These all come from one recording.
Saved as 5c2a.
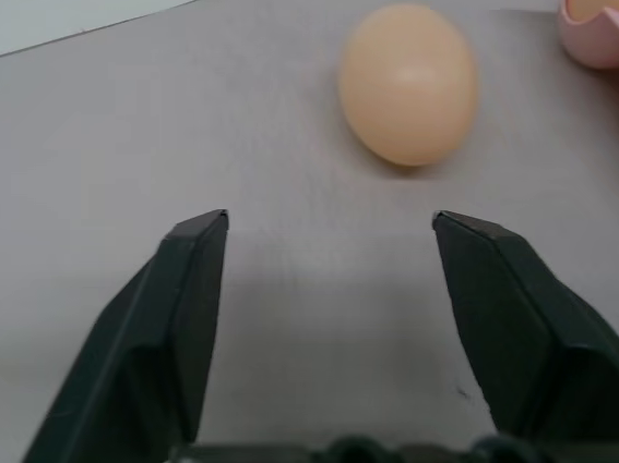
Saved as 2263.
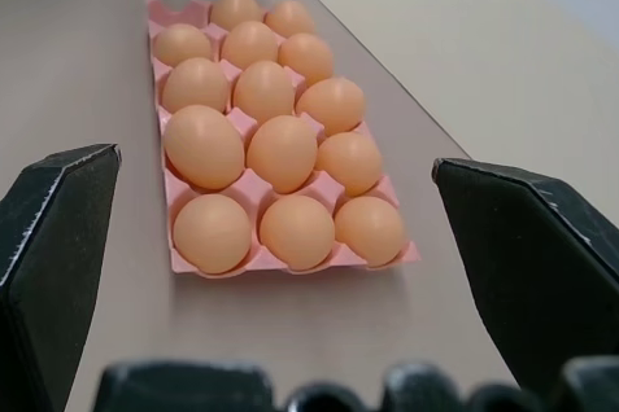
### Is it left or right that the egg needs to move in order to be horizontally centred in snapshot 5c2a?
left

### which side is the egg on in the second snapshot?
left

